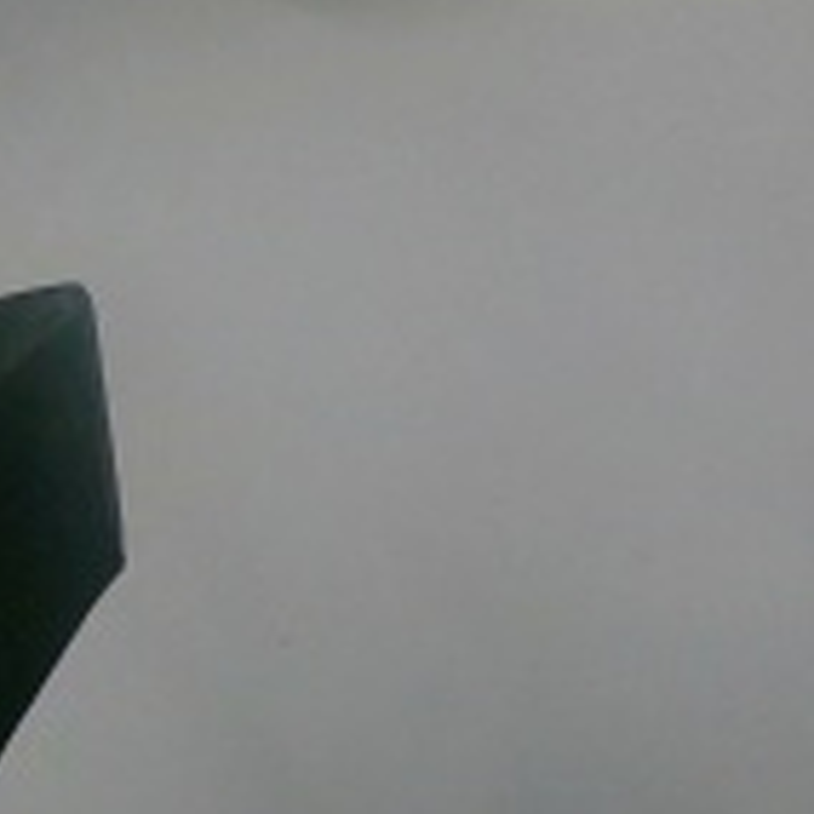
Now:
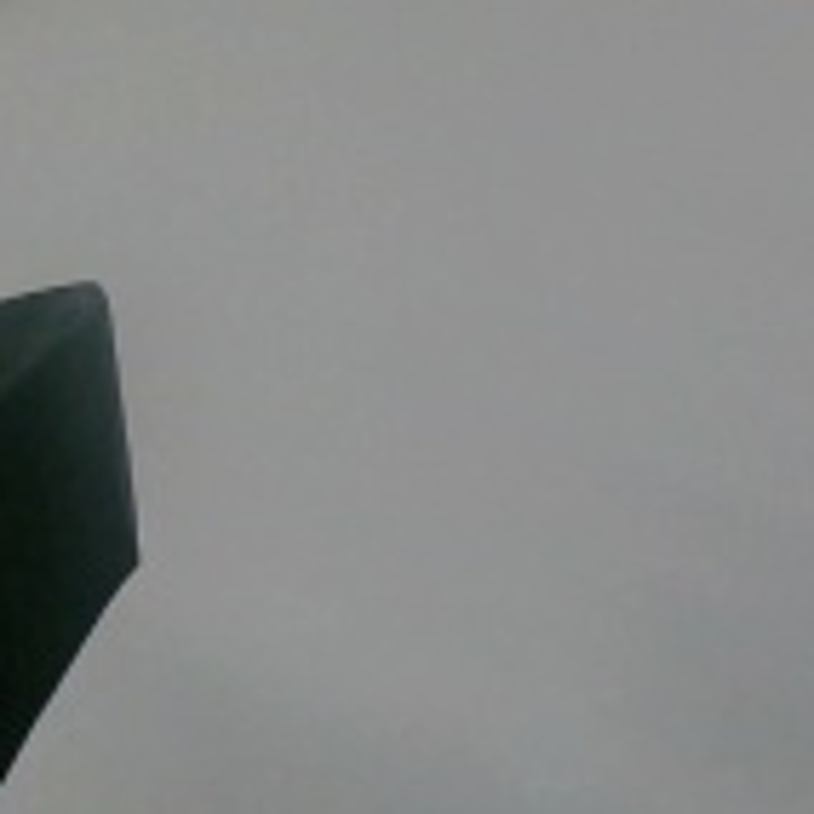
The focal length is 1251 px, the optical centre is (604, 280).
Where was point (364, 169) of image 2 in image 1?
out of view
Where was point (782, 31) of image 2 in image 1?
out of view
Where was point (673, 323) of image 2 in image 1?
out of view
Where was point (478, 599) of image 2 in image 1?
out of view
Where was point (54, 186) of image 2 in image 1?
[729, 135]
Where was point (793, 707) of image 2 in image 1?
out of view
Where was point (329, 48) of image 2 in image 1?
out of view
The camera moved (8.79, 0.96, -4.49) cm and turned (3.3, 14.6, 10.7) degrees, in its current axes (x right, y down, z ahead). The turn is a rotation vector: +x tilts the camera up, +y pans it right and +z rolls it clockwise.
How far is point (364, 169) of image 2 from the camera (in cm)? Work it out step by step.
Match in image 1: out of view, so can't triangulate
Estimated depth ~ 30.9 cm
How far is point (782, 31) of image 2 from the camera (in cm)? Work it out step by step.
Match in image 1: out of view, so can't triangulate
Estimated depth ~ 37.6 cm
